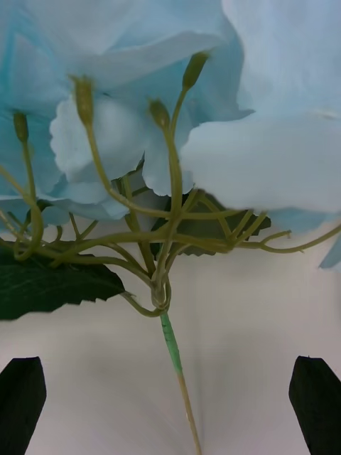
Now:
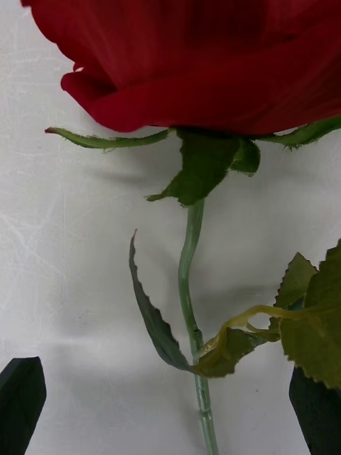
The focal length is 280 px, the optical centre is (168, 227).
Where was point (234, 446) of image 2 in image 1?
out of view
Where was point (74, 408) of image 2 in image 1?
[268, 302]
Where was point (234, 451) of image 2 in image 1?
out of view
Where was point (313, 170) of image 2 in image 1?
out of view
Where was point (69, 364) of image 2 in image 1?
[270, 265]
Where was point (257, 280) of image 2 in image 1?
out of view
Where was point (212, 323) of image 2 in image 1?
out of view
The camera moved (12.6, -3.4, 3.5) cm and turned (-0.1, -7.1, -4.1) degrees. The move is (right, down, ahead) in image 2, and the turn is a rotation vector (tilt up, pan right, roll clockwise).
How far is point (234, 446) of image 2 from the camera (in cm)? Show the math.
Same point in image 1: out of view, so can't triangulate
Estimated depth ≈ 14.4 cm
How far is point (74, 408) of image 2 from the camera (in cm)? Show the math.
Same point in image 1: (268, 302)
Lens distortion: small
Corrected for the turn = (268, 302) rotated by (0.1, 7.1, 4.1) degrees = (303, 314)
Parallax in x = 303 - 74 = 229 px
Pixels from centre = 303 - 168 = 135 px
Depth = (focal length × move right - pixels from centre × move ahead) / parallax = (280 × 12.6 - 135 × 3.5) / 229 = (3528 - 472.5) / 229 = 3055.5 / 229 = 13.3 cm
